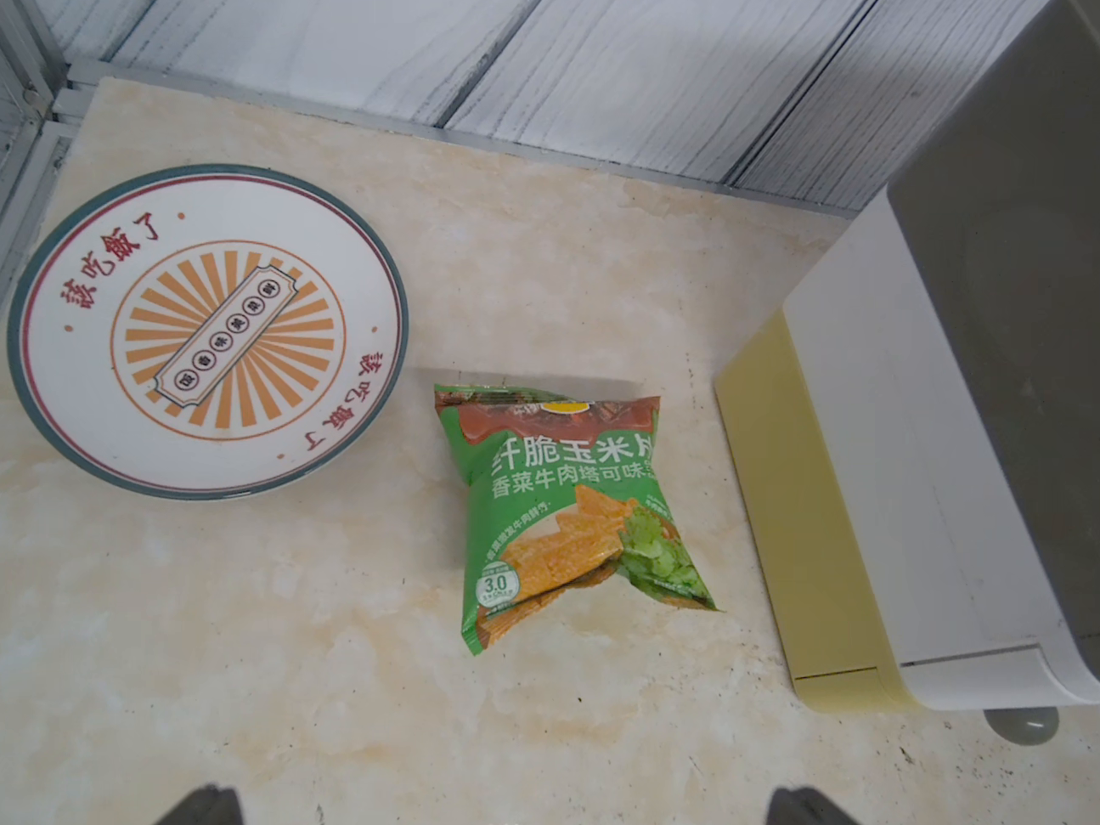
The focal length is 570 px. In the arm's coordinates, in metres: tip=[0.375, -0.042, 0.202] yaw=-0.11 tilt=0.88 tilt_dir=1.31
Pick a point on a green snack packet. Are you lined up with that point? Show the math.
Green snack packet: at (555, 460)
Where the gripper would land if lowered vertically: (418, 764)
Gap right in the image ≈ 0.058 m
Gap up in the image ≈ 0.126 m
Image right, in the arm's axes = (cos(yaw), sin(yaw)) = (cos(-0.11), sin(-0.11)) = (0.994, -0.110)
Image up, in the arm's axes = (-sin(yaw), cos(yaw)) = (0.110, 0.994)
Move = gap right × image right + gap up × image up = 0.058 × (0.994, -0.110) + 0.126 × (0.110, 0.994) = (0.072, 0.119) m
Goal = tip + move = (0.375, -0.042) + (0.072, 0.119) = (0.447, 0.077) m
Distance to move = √(0.072² + 0.119²) = 0.139 m
Lined up (within 0.02 m)? 0.139 ≥ 0.02, so no
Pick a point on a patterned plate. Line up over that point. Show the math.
Patterned plate: at (209, 321)
Where the gripper would land if lowered vertically: (418, 764)
Gap right in the image ≈ -0.126 m
Gap up in the image ≈ 0.213 m
Image right, in the arm's axes = (cos(yaw), sin(yaw)) = (cos(-0.11), sin(-0.11)) = (0.994, -0.110)
Image up, in the arm's axes = (-sin(yaw), cos(yaw)) = (0.110, 0.994)
Move = gap right × image right + gap up × image up = -0.126 × (0.994, -0.110) + 0.213 × (0.110, 0.994) = (-0.102, 0.226) m
Goal = tip + move = (0.375, -0.042) + (-0.102, 0.226) = (0.273, 0.184) m
Distance to move = √((-0.102)² + 0.226²) = 0.248 m
Lined up to begin with (within 0.02 m)? 0.248 ≥ 0.02, so no
